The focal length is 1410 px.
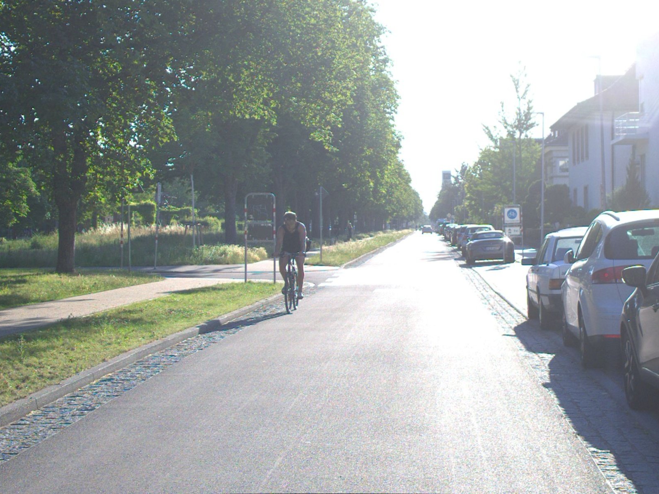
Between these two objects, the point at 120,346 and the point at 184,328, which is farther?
the point at 184,328

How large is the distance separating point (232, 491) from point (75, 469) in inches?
51.9

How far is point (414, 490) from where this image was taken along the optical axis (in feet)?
26.1

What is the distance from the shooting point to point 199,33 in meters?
34.0

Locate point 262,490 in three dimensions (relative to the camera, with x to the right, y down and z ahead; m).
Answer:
(-0.37, 1.34, 7.80)

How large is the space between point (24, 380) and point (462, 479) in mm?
5767

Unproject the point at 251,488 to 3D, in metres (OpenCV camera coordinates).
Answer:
(-0.44, 1.35, 7.93)

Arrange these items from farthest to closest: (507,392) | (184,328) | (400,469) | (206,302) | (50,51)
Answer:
(50,51) → (206,302) → (184,328) → (507,392) → (400,469)

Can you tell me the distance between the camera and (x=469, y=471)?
8.52m

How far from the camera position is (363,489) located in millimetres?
7929

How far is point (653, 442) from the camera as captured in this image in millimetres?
9755

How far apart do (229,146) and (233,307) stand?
41.7 metres

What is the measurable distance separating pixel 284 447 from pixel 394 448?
730 millimetres

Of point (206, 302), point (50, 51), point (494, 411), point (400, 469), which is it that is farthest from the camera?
point (50, 51)

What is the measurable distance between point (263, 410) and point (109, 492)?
322 cm

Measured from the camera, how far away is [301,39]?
3266 centimetres

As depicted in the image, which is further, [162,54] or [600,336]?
[162,54]

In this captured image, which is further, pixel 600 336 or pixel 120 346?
pixel 120 346

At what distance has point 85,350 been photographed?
15573 millimetres

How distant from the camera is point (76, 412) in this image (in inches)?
453

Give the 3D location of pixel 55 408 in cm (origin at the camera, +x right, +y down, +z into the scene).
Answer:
(-226, 133, 1164)

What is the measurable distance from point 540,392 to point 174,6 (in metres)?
21.0

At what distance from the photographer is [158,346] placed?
16573 mm
